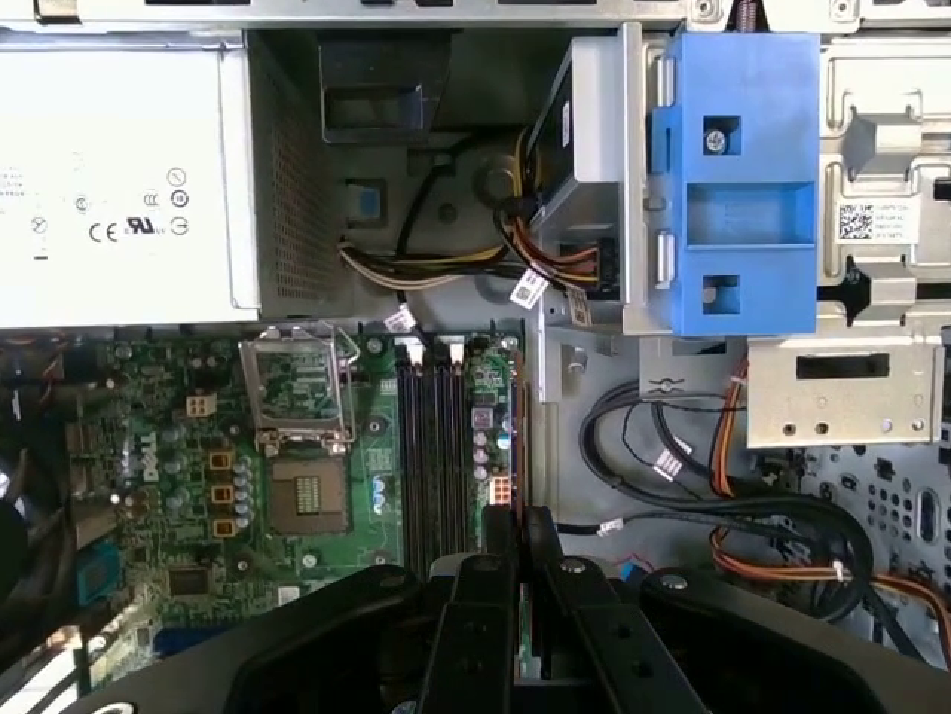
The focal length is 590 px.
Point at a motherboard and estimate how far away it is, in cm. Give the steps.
Location: (272, 476)
Opposite edges: (116, 512), (513, 481)
Size in the image = √((513 − 116)² + (512 − 481)²) = 398 px
Real size ≈ 21.5 cm
Distance = focal length × real size ÷ size in the image = 590 × 21.5 ÷ 398 = 31.9 cm
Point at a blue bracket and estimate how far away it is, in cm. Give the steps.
Location: (734, 145)
Opposite edges: (735, 33), (735, 333)
Size in the image = 333 − 33 = 300 px
Real size ≈ 8.1 cm
Distance = focal length × real size ÷ size in the image = 590 × 8.1 ÷ 300 = 15.9 cm
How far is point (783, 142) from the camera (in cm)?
15.9
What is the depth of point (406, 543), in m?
0.316
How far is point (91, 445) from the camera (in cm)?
31.1
